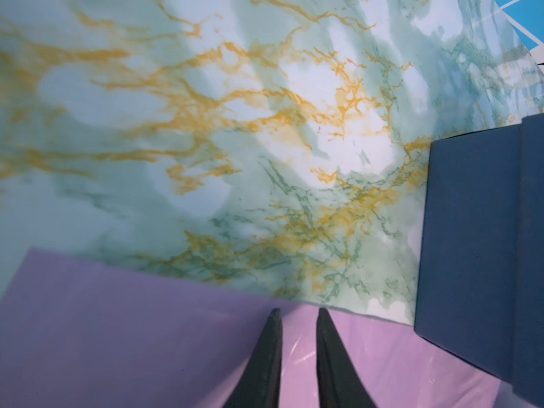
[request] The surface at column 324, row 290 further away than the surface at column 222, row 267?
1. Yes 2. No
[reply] 1
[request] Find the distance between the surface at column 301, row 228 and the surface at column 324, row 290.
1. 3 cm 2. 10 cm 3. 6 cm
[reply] 1
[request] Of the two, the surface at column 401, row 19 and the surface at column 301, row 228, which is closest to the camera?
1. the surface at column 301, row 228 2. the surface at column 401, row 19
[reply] 1
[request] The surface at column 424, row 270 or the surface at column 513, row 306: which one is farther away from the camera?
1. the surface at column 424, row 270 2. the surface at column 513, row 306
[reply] 1
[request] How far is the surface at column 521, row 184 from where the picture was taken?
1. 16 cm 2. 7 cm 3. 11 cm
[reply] 3
